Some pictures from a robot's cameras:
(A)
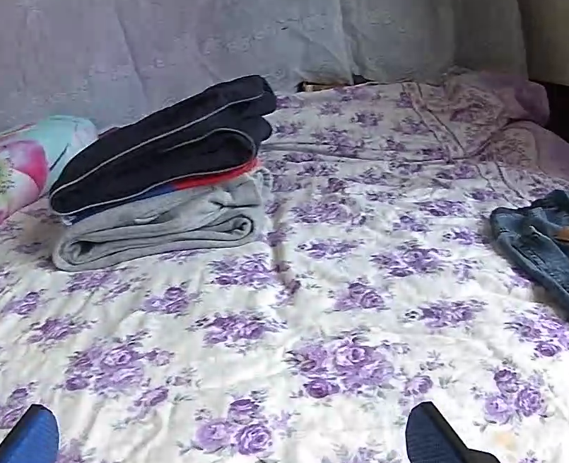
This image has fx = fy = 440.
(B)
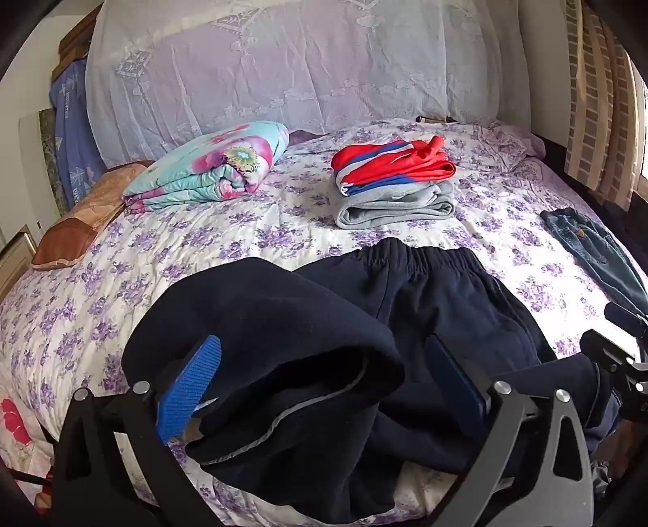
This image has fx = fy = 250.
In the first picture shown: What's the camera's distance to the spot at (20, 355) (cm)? 26.6
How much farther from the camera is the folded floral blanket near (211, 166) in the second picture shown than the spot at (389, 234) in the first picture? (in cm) 7.9
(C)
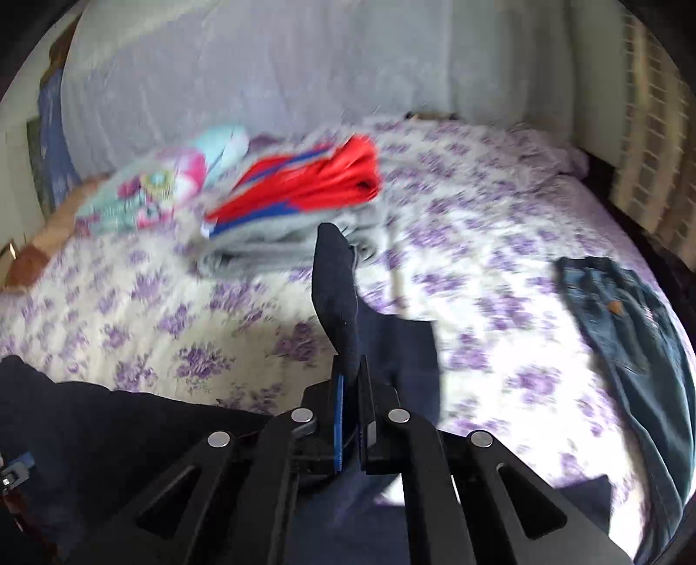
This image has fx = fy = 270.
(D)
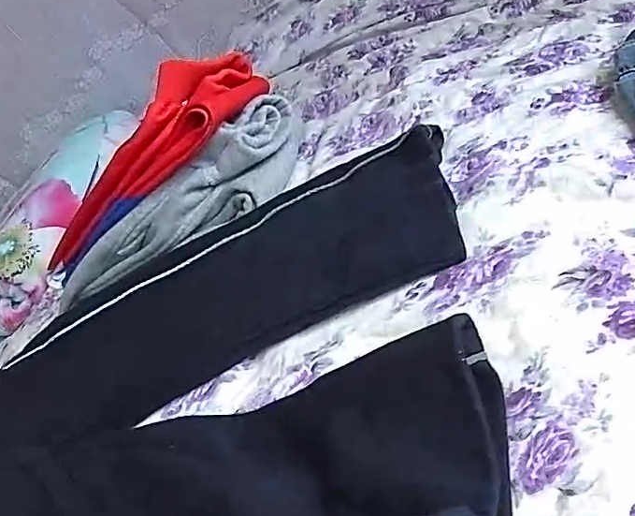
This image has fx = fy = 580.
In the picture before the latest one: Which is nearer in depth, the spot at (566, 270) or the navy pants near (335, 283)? navy pants near (335, 283)
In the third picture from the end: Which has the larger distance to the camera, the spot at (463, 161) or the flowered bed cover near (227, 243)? spot at (463, 161)
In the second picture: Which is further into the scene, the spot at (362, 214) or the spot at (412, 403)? spot at (362, 214)
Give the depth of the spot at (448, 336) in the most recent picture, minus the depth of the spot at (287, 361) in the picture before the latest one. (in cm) -3.3
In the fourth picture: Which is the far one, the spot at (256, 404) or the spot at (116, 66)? spot at (116, 66)
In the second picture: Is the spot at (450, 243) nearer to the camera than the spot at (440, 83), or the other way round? spot at (450, 243)
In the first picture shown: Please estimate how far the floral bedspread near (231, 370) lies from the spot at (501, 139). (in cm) 69.4
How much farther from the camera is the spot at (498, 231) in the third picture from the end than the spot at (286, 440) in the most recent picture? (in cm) 17.1
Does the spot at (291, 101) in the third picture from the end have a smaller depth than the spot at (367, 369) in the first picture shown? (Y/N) N.
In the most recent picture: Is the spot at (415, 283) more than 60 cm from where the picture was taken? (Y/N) N.
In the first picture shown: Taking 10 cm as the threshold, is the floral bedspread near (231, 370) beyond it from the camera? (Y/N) Y.
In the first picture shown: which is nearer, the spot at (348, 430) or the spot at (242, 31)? spot at (348, 430)
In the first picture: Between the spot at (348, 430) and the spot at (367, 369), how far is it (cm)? 5.0
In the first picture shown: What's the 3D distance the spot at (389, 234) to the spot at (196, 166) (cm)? 20.3
